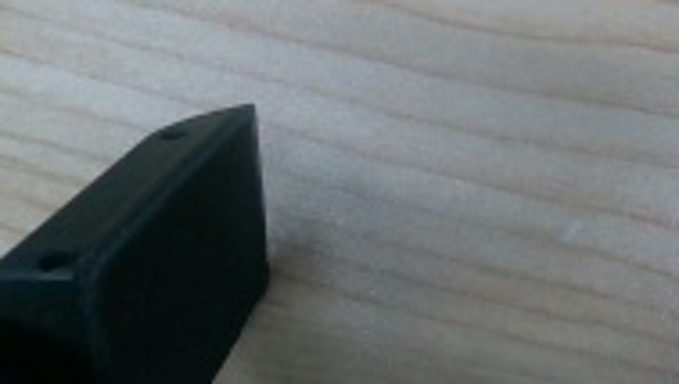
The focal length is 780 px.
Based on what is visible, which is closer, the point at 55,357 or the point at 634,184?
the point at 55,357

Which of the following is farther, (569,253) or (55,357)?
(569,253)

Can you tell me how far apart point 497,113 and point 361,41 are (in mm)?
29

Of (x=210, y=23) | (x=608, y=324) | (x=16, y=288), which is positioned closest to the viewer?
(x=16, y=288)

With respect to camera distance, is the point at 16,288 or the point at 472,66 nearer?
the point at 16,288

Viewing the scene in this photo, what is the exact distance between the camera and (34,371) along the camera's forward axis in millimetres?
79

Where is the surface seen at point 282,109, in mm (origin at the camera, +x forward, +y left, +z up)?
(146, 10, 15)

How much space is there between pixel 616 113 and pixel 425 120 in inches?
1.34

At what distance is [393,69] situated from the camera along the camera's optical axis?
0.467ft

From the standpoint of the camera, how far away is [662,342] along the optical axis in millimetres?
122

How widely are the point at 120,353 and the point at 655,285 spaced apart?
3.34 inches

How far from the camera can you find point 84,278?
7.4cm

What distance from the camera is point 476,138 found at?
0.136m

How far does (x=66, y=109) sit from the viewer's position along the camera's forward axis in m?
0.155

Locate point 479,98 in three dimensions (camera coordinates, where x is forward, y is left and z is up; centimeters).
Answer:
(13.7, -2.5, 1.7)

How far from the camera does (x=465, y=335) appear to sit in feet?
0.428

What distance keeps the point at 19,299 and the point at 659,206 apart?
0.096m

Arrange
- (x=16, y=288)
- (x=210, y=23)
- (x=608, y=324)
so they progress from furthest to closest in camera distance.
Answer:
1. (x=210, y=23)
2. (x=608, y=324)
3. (x=16, y=288)

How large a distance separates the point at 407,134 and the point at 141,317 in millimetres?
69

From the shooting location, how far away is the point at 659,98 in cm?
13.0

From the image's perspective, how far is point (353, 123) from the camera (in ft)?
0.466

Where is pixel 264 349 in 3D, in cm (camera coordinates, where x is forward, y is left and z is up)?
(13.9, 1.2, -2.6)
